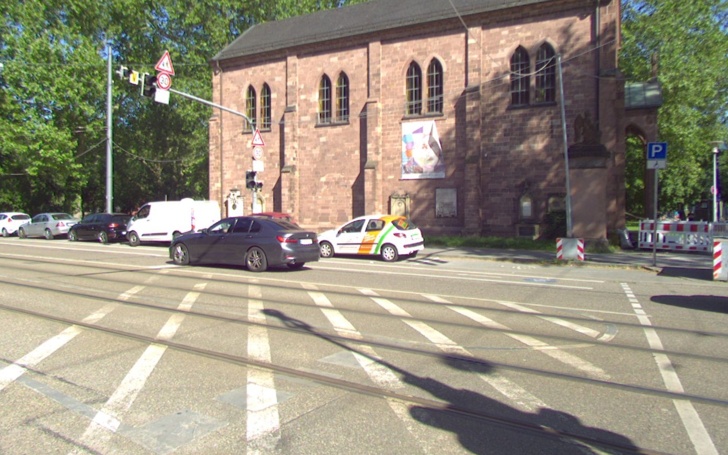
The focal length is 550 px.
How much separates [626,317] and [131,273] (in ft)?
36.1

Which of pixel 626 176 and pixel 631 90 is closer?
pixel 626 176

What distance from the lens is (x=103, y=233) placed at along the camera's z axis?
25.7 m

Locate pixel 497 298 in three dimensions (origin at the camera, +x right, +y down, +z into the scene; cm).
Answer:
(235, 122, 1026)

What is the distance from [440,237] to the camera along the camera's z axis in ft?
81.0

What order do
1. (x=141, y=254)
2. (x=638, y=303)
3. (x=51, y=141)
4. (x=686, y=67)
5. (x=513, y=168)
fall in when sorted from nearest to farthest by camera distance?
(x=638, y=303)
(x=141, y=254)
(x=513, y=168)
(x=686, y=67)
(x=51, y=141)

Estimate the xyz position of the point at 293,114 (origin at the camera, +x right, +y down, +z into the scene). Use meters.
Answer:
(-3.55, -5.53, 27.36)

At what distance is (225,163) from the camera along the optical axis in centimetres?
2958

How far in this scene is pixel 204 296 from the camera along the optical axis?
989 cm

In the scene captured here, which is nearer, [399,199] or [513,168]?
[513,168]

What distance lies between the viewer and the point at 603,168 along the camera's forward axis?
19.6m

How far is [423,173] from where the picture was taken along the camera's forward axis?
25.0 meters

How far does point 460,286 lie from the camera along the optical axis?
482 inches

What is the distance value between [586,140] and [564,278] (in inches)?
278

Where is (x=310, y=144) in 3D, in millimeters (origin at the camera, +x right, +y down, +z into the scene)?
(-2733, -4055, 27398)

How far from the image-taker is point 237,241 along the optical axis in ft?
45.9

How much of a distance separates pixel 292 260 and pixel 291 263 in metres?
0.07

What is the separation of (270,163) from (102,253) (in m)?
9.99

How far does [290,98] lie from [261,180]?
443 centimetres

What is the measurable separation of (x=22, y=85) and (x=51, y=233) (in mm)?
13602

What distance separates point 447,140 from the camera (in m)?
24.6

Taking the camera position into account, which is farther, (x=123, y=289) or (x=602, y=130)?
(x=602, y=130)

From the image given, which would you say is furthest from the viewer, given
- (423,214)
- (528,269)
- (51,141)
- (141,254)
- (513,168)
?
(51,141)
